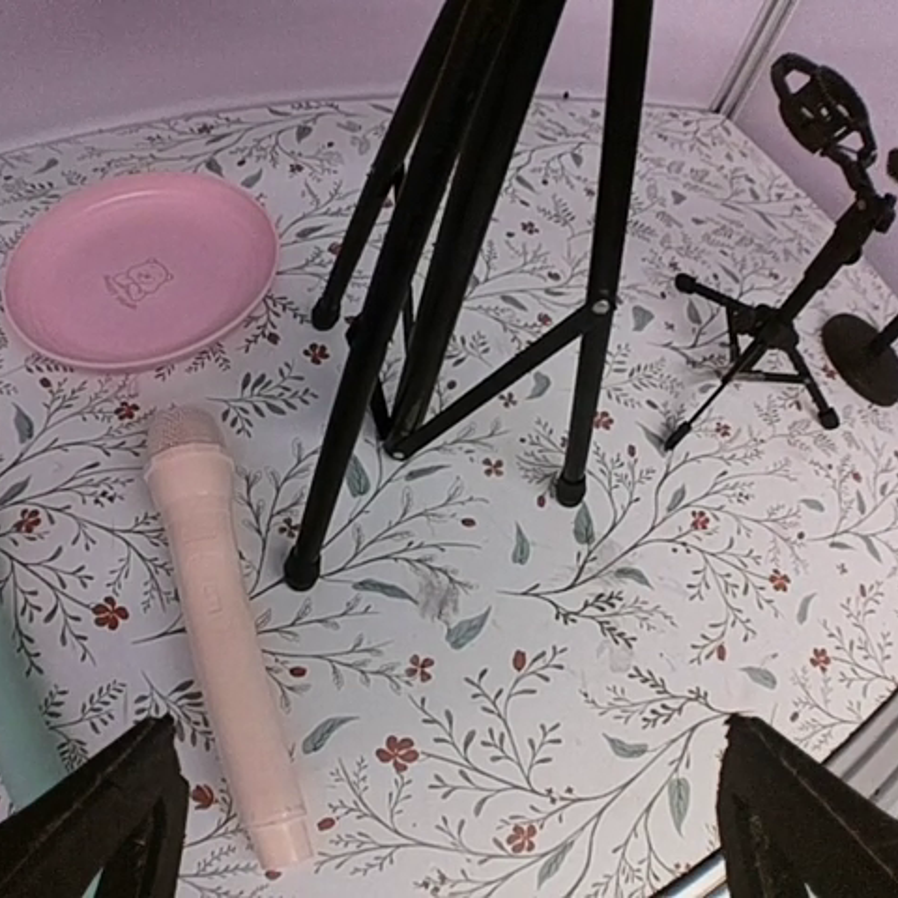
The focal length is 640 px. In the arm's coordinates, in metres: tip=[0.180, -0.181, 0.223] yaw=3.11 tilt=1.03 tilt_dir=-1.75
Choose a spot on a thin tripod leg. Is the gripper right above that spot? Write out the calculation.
Thin tripod leg: at (614, 219)
Spot straight below the gripper: (343, 789)
Offset right in the image ≈ 0.069 m
Offset up in the image ≈ 0.185 m
Image right, in the arm's axes = (cos(yaw), sin(yaw)) = (cos(3.11), sin(3.11)) = (-1.000, 0.032)
Image up, in the arm's axes = (-sin(yaw), cos(yaw)) = (-0.032, -1.000)
Move = offset right × image right + offset up × image up = 0.069 × (-1.000, 0.032) + 0.185 × (-0.032, -1.000) = (-0.075, -0.183) m
Goal = tip + move = (0.180, -0.181) + (-0.075, -0.183) = (0.105, -0.364) m
Length of the move = √((-0.075)² + (-0.183)²) = 0.198 m
Lined up (within 0.02 m)? 0.198 ≥ 0.02, so no
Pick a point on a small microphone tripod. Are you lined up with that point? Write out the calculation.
Small microphone tripod: at (822, 113)
Spot straight below the gripper: (343, 789)
Offset right in the image ≈ 0.249 m
Offset up in the image ≈ 0.350 m
Image right, in the arm's axes = (cos(yaw), sin(yaw)) = (cos(3.11), sin(3.11)) = (-1.000, 0.032)
Image up, in the arm's axes = (-sin(yaw), cos(yaw)) = (-0.032, -1.000)
Move = offset right × image right + offset up × image up = 0.249 × (-1.000, 0.032) + 0.350 × (-0.032, -1.000) = (-0.260, -0.342) m
Goal = tip + move = (0.180, -0.181) + (-0.260, -0.342) = (-0.080, -0.523) m
Length of the move = √((-0.260)² + (-0.342)²) = 0.430 m
Lined up (within 0.02 m)? 0.430 ≥ 0.02, so no
